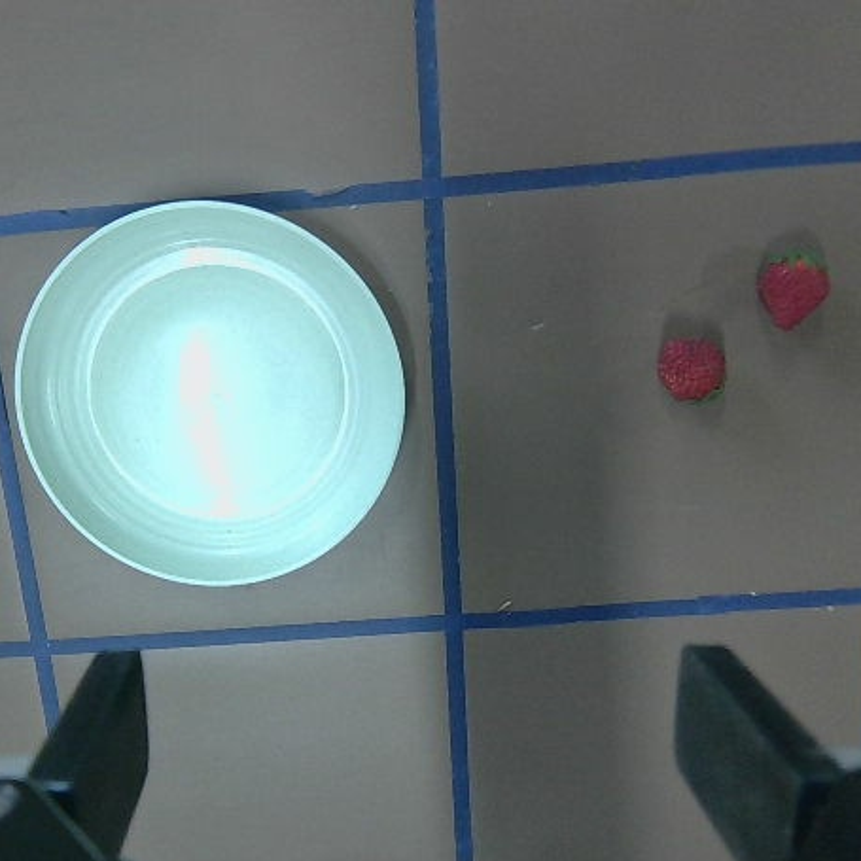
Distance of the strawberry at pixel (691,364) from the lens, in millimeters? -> 432 millimeters
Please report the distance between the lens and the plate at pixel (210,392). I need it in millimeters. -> 462 millimeters
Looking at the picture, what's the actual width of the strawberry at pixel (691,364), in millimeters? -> 31 millimeters
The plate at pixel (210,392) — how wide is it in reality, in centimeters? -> 19.6 centimeters
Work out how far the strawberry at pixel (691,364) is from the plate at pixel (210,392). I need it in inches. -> 9.5 inches
